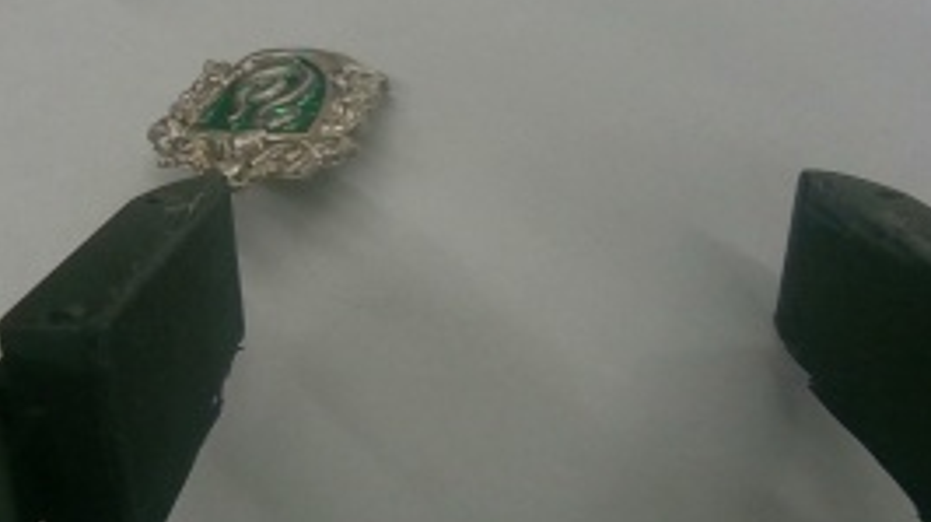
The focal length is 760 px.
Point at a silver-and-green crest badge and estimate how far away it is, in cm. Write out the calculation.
Position in the image: (271, 113)
Opposite edges: (151, 128), (377, 103)
Size in the image = sqrt((377 - 151)^2 + (128 - 103)^2) = 227 px
True size: about 3.6 cm
Depth = focal length * true size / size in the image = 760 * 3.6 / 227 = 12.1 cm
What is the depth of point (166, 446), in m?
0.073
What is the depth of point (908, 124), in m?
0.119
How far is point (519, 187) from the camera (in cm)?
12.2
